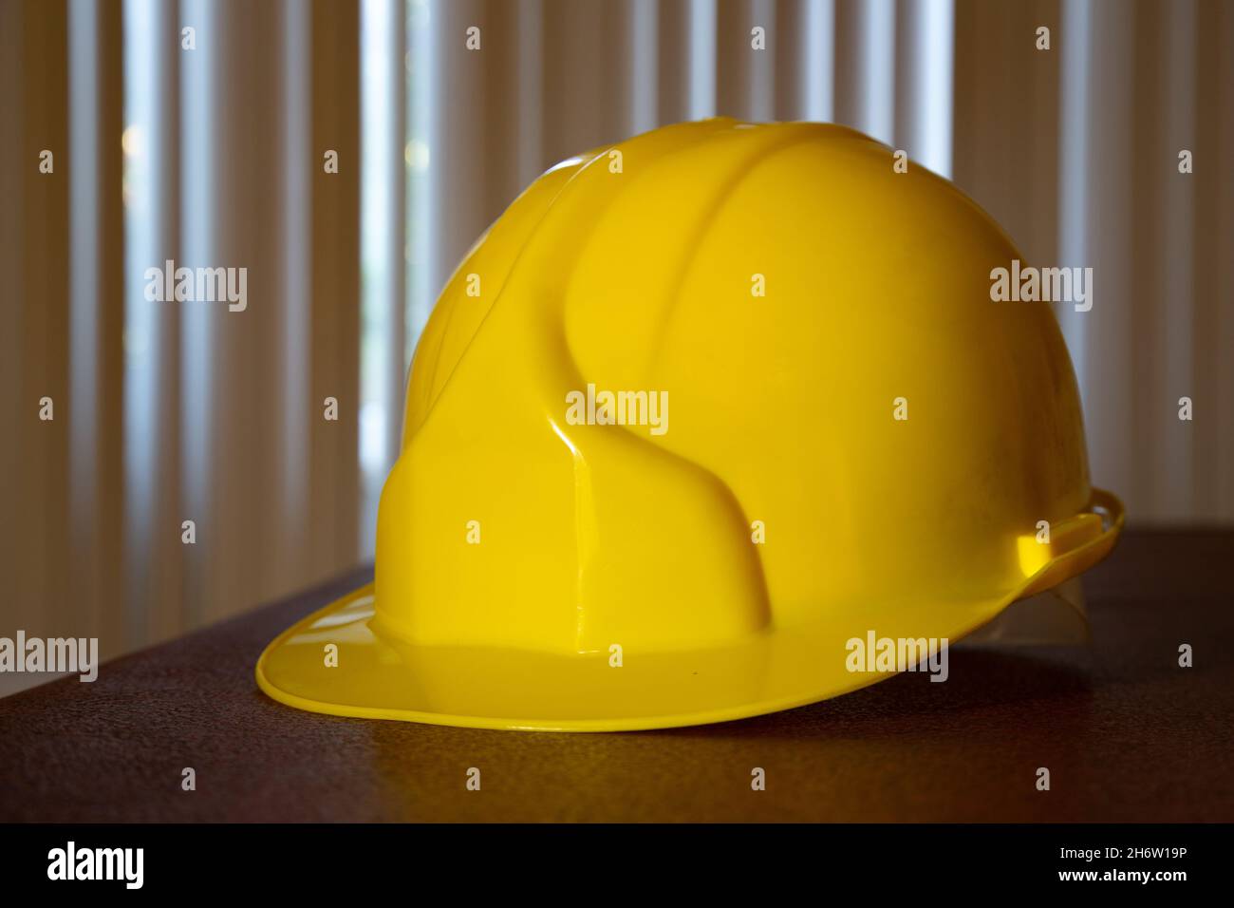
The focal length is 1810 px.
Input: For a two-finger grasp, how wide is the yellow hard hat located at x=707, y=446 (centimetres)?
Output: Approximately 18.0 centimetres.
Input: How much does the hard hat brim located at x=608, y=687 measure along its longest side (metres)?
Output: Probably 0.250 metres.
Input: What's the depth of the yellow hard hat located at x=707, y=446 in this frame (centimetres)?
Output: I'd say 54.4 centimetres.
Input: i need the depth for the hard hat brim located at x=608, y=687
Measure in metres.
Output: Approximately 0.523 metres.
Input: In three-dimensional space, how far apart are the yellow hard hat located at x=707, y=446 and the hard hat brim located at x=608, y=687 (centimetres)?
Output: It's about 7.8 centimetres.
